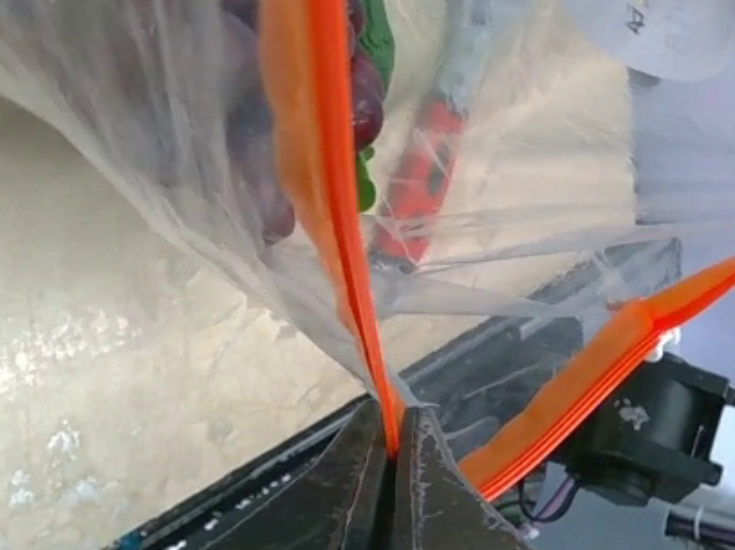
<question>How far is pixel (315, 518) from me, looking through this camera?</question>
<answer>8.8 cm.</answer>
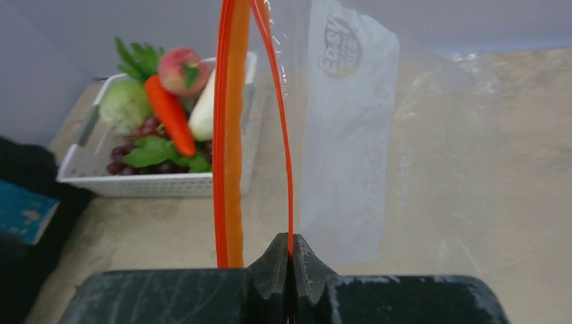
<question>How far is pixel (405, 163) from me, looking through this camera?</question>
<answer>38.2 cm.</answer>
